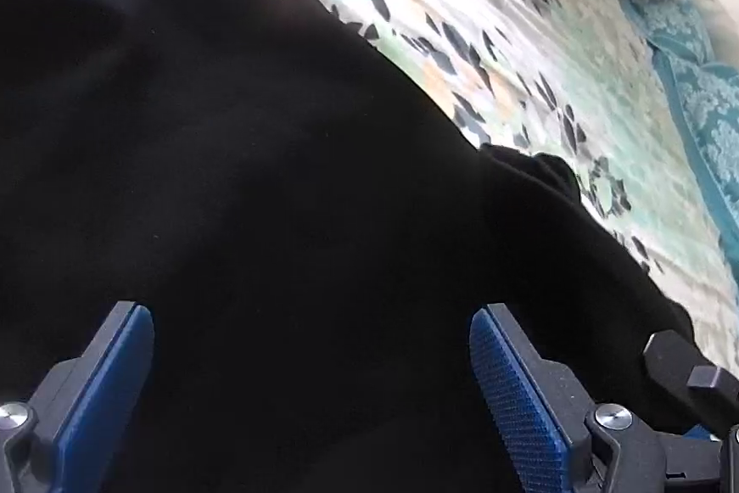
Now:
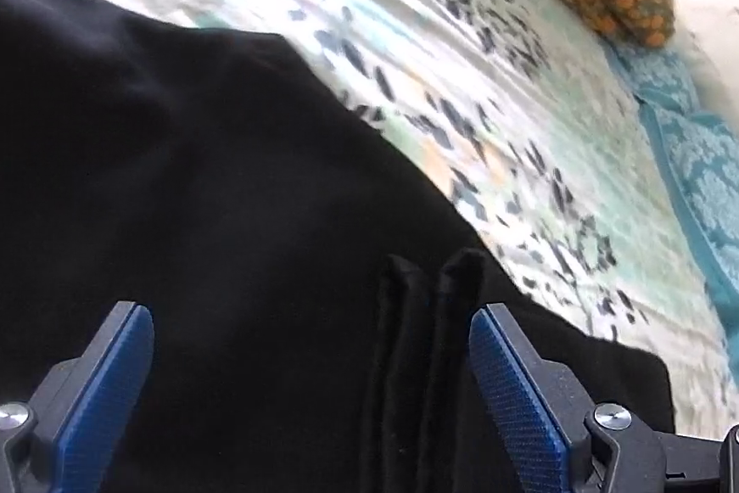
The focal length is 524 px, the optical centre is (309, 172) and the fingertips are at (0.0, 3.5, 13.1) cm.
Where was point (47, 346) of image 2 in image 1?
out of view
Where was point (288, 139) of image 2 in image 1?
[261, 48]
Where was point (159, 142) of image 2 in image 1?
[110, 46]
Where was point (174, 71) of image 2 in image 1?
out of view
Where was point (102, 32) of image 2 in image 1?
out of view
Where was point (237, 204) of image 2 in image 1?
[197, 118]
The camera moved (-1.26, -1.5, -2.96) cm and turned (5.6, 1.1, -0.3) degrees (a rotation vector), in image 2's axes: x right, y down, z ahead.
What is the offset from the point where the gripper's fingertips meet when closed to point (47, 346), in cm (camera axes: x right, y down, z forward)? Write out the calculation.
Same point in image 1: out of view, so can't triangulate
Estimated depth: about 13.4 cm
Right of the camera: about -7.7 cm
Down from the camera: about 5.1 cm
Offset = (right, down, depth) - fingertips = (-7.7, 5.1, 13.4) - (0.0, 3.5, 13.1) = (-7.7, 1.6, 0.3) cm
Between the fingers? no
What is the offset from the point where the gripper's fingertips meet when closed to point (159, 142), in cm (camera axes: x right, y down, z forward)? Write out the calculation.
Same point in image 1: (110, 46)
Lens distortion: too large to triangulate
Estimated depth: about 18.8 cm
Right of the camera = (x - centre x) * depth / focal length = (159 - 309) * 18.8 / 524 = -5.4 cm
Down from the camera = (y - centre y) * depth / focal length = (142 - 172) * 18.8 / 524 = -1.1 cm
Offset = (right, down, depth) - fingertips = (-5.4, -1.1, 18.8) - (0.0, 3.5, 13.1) = (-5.4, -4.6, 5.7) cm
Between the fingers? no
